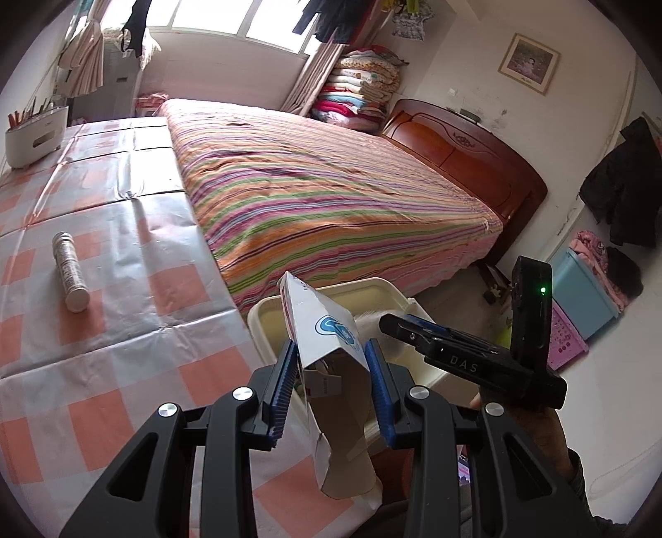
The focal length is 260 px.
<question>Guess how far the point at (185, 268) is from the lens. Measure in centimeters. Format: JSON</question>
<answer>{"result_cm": 24.7}</answer>
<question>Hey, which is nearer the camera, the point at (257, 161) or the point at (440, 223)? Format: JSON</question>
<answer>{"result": "point at (257, 161)"}</answer>
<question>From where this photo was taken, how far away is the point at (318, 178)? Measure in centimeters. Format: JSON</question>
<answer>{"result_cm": 55.8}</answer>
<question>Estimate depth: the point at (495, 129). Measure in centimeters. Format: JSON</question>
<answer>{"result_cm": 156.7}</answer>
